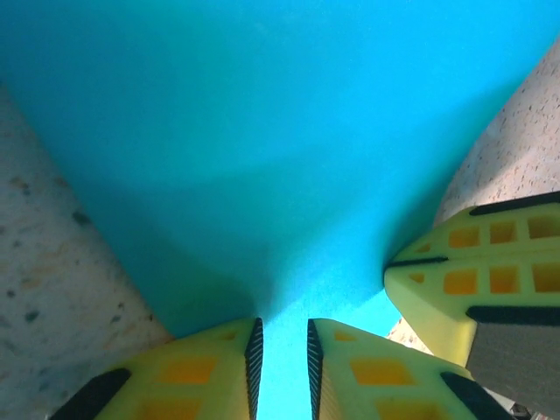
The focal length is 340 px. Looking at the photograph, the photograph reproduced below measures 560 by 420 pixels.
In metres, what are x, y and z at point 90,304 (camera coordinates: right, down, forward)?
(-0.036, 0.018, 0.064)

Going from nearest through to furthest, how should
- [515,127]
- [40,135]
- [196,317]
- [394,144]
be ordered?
[40,135]
[196,317]
[394,144]
[515,127]

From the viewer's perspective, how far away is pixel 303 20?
0.066 metres

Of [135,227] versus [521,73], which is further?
[521,73]

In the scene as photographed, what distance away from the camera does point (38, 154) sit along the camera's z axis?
5.0 cm

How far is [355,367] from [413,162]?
72mm

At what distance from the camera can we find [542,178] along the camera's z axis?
0.218 metres

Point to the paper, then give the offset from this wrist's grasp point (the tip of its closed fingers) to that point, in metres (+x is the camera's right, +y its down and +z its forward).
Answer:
(262,131), offset (-0.005, -0.050, -0.022)

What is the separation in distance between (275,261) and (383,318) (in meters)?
0.079

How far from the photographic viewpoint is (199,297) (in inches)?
3.05

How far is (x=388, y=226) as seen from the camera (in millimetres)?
117

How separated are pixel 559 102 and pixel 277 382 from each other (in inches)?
8.01

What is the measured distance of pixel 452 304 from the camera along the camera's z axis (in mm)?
102

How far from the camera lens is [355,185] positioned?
0.096 meters

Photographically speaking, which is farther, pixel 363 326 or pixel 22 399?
pixel 363 326

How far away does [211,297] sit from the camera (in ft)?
0.262

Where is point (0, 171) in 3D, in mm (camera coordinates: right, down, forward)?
(-40, -5, 48)

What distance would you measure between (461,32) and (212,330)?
0.110 meters
